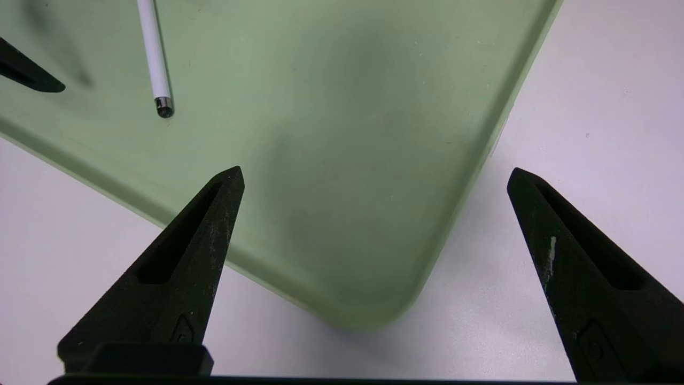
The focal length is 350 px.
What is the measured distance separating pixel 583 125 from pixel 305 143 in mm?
141

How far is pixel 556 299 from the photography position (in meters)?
0.089

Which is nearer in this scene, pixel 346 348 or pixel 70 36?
pixel 346 348

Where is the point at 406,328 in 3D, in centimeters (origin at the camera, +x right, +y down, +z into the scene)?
(3.2, 6.9, 17.8)

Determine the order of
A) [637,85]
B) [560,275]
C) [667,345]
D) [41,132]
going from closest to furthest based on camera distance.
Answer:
[667,345]
[560,275]
[637,85]
[41,132]

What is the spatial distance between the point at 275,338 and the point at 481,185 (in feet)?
0.448

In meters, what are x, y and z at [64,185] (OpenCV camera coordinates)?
(-0.176, -0.006, 0.216)

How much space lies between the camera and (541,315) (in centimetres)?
16.8

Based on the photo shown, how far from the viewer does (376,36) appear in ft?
0.617

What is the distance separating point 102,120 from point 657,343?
0.265m

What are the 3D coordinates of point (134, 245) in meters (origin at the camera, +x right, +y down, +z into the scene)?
(-0.125, 0.030, 0.206)

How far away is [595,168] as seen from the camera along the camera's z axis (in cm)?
16.8

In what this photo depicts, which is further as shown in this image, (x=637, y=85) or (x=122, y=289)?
(x=637, y=85)

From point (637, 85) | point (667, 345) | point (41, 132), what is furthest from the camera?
point (41, 132)

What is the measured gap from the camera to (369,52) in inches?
7.41

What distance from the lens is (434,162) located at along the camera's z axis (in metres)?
0.179

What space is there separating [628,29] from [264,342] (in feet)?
0.810

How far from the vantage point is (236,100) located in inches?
7.83

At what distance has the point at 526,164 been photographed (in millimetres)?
174

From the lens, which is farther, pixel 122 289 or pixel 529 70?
pixel 529 70

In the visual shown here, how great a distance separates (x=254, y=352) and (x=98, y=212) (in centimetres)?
12.9

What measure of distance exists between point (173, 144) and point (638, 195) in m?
0.246

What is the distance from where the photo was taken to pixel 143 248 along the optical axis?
0.672ft
